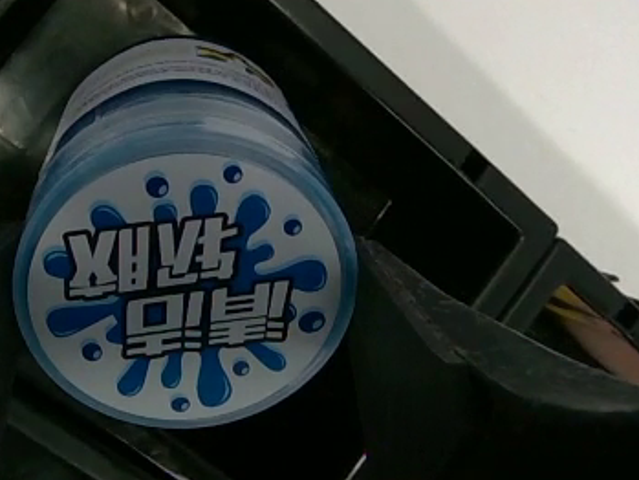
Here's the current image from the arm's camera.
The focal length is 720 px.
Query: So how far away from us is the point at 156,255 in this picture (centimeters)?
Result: 12.5 cm.
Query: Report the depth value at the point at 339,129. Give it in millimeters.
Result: 224 mm, roughly.
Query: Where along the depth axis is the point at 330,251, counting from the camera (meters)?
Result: Estimated at 0.131 m.
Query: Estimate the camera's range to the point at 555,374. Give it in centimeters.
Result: Roughly 8.3 cm from the viewpoint.
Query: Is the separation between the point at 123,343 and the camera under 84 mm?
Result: nope
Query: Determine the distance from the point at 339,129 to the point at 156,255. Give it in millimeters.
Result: Roughly 111 mm.
